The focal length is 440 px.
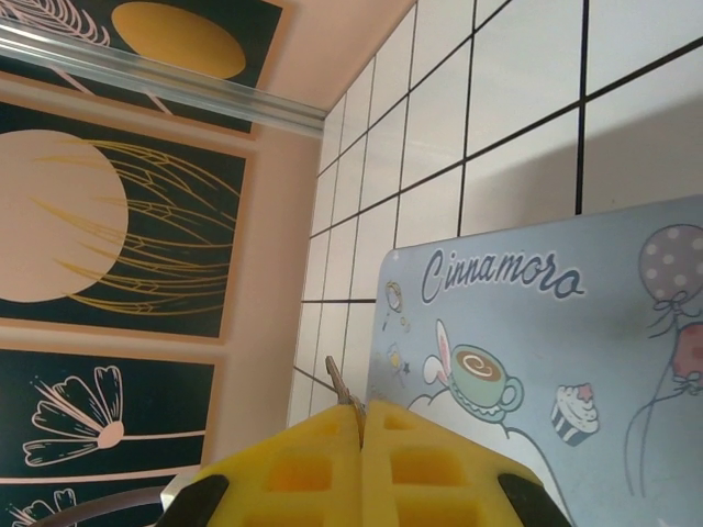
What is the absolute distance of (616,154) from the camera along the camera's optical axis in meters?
0.195

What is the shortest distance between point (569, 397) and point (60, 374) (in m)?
0.714

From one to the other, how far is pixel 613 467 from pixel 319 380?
1.520 ft

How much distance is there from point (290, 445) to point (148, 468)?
2.332 feet

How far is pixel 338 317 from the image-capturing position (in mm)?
507

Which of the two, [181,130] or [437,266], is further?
[181,130]

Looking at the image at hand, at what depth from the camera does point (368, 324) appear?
0.426 metres

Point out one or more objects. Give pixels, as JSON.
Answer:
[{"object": "key", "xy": [345, 393]}]

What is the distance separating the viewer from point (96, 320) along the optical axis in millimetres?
648

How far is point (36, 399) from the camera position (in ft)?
2.015

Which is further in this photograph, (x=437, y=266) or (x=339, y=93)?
(x=339, y=93)

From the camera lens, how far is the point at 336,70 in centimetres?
63.5

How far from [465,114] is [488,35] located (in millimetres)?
55

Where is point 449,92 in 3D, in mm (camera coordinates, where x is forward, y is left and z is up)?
(343, -78, 139)

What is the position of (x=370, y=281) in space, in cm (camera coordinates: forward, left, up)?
(43.6, -2.0, -1.3)

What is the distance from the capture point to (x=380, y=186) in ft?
1.468

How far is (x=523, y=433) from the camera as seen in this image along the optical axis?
0.126 metres

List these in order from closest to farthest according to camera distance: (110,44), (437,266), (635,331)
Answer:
(635,331) < (437,266) < (110,44)
